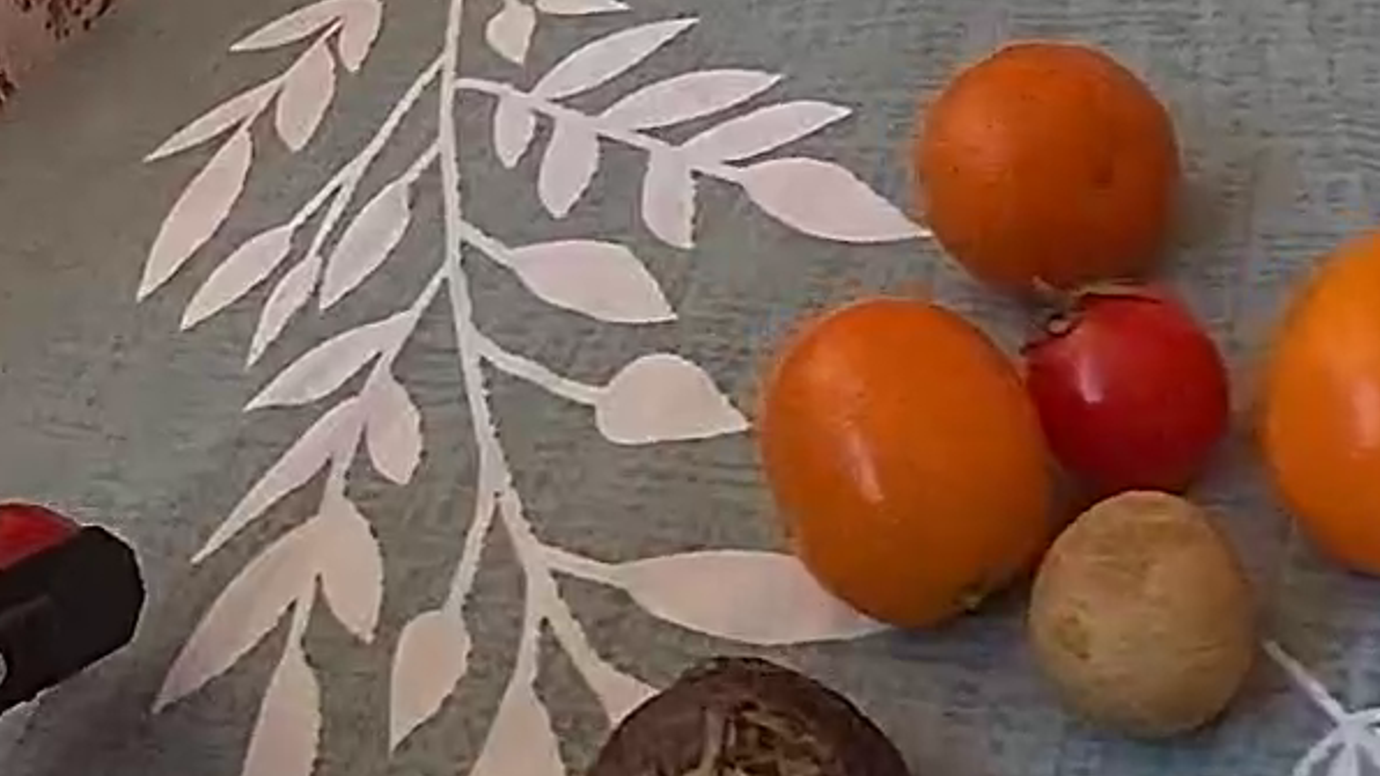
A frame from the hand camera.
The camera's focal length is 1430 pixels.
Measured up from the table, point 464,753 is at 0.0 cm.
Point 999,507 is 1.8 cm above the table.
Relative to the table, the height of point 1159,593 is 2.1 cm.
